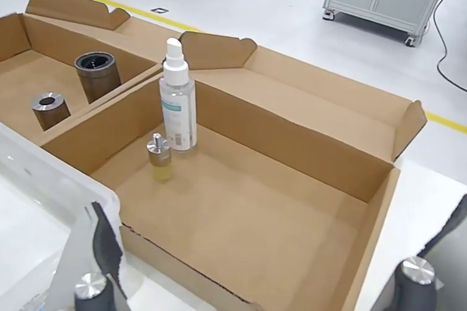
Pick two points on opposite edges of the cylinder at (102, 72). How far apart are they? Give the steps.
Real span ≈ 5.0 cm
Edge pixels: (81, 81), (117, 67)
Apparent span = √((117 - 81)² + (81 - 67)²) = 39 px
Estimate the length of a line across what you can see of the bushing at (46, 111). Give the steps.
Real span ≈ 3.8 cm
Edge pixels: (36, 117), (65, 102)
Apparent span = √((65 - 36)² + (117 - 102)²) = 33 px
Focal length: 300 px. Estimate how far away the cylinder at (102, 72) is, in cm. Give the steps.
Depth = focal length · real span / apparent span = 300 · 5.0 / 39 = 38.5 cm
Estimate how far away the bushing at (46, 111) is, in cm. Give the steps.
Depth = focal length · real span / apparent span = 300 · 3.8 / 33 = 34.5 cm
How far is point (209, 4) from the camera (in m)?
2.768
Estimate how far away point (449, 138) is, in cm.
162.8
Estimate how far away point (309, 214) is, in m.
0.355
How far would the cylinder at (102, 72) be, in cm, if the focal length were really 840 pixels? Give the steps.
Depth = focal length · real span / apparent span = 840 · 5.0 / 39 = 107.7 cm
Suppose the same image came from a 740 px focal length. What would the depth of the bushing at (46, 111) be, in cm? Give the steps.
Depth = focal length · real span / apparent span = 740 · 3.8 / 33 = 85.2 cm
